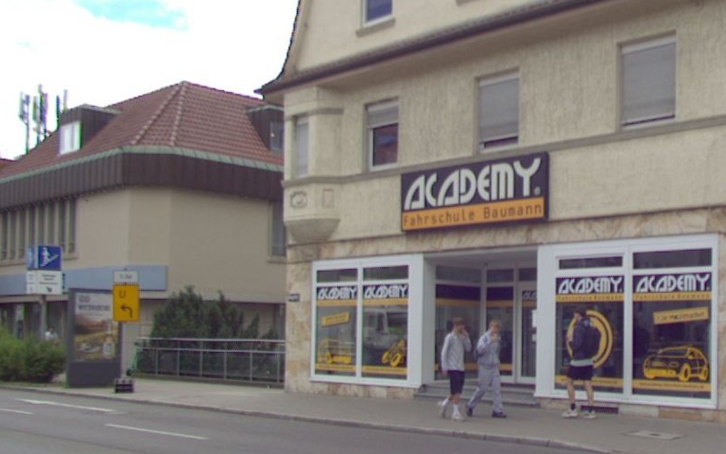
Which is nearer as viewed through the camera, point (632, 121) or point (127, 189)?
point (632, 121)

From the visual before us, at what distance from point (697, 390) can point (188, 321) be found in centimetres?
2098

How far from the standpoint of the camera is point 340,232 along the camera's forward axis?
21.1 m

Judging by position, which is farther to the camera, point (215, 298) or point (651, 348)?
point (215, 298)

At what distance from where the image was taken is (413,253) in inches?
752

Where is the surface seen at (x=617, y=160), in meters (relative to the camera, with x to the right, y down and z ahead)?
(4.38, -1.13, 15.36)

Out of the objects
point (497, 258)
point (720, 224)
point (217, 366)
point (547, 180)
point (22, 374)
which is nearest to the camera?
point (720, 224)

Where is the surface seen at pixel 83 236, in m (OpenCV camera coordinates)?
(-10.93, 0.48, 38.89)

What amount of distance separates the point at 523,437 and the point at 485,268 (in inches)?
299

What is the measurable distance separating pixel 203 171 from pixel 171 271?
3910mm

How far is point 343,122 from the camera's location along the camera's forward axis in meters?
21.3

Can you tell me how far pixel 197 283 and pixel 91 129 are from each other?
9771mm

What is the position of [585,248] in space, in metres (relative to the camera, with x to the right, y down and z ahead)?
(3.93, 0.34, 15.75)

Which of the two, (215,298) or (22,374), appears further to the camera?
(215,298)

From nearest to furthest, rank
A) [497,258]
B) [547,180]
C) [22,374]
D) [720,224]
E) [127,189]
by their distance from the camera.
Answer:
[720,224], [547,180], [497,258], [22,374], [127,189]

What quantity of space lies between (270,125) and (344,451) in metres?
29.4

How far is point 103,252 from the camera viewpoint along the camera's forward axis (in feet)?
123

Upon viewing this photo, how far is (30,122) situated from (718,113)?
259 feet

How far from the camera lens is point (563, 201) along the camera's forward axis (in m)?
16.2

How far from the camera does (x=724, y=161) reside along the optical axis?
13786 mm

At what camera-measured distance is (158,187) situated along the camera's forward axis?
35705 mm

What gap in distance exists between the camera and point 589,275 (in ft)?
51.3

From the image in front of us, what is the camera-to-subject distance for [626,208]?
15.1 m
